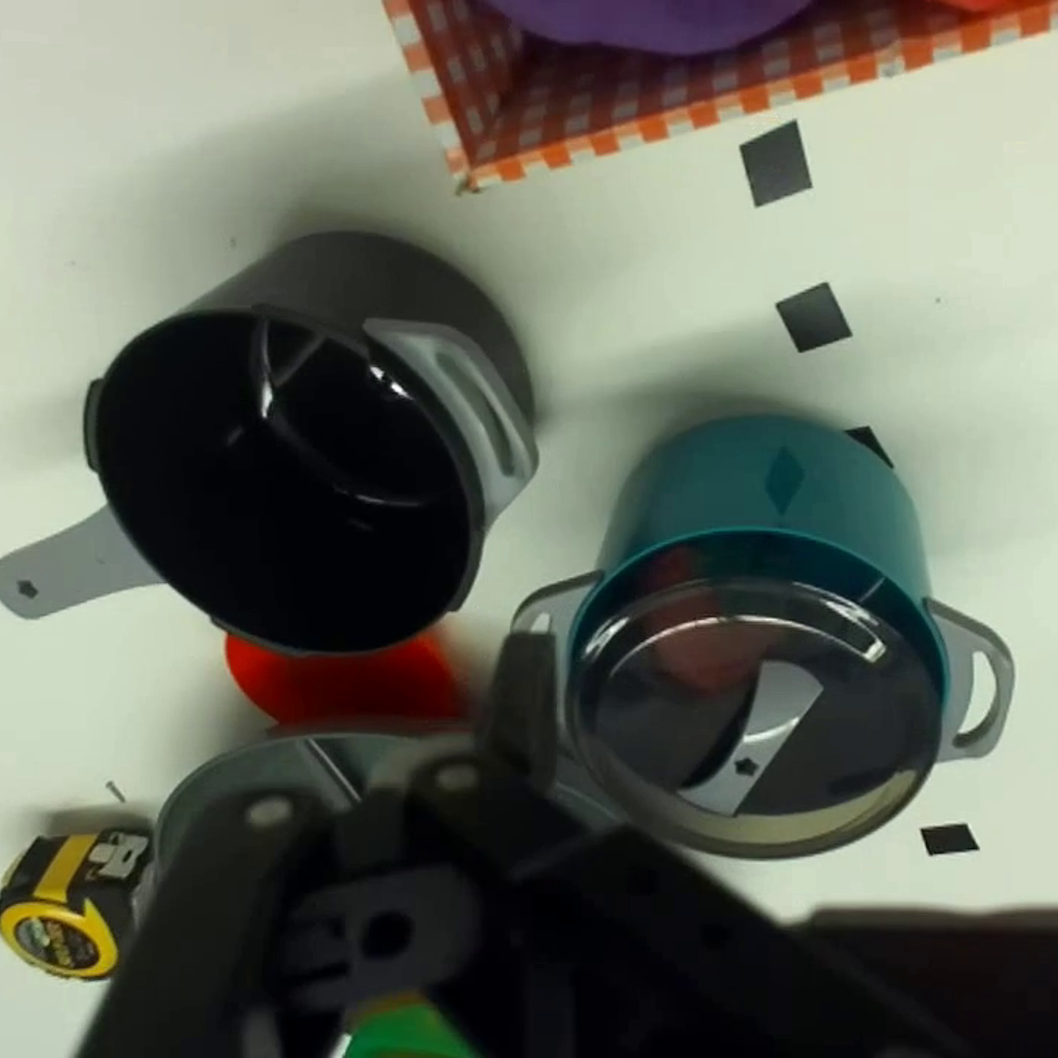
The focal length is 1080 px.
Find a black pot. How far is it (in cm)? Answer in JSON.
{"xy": [310, 438], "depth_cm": 37.8}
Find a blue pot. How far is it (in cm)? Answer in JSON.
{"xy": [761, 648], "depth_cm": 30.3}
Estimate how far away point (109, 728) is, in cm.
49.7
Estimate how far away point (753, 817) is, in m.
0.337
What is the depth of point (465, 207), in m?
0.336
